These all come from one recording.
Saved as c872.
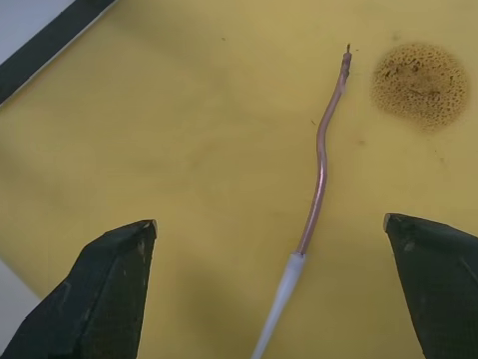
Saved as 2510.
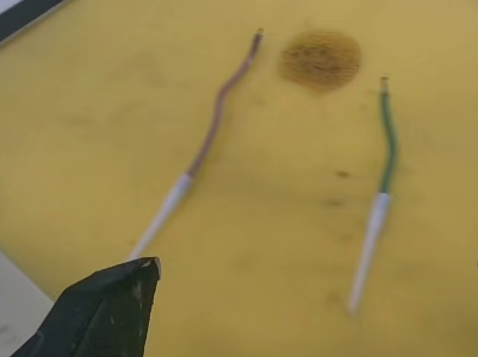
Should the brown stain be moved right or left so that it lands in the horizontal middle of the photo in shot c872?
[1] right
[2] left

[2] left

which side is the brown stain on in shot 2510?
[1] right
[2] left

[1] right

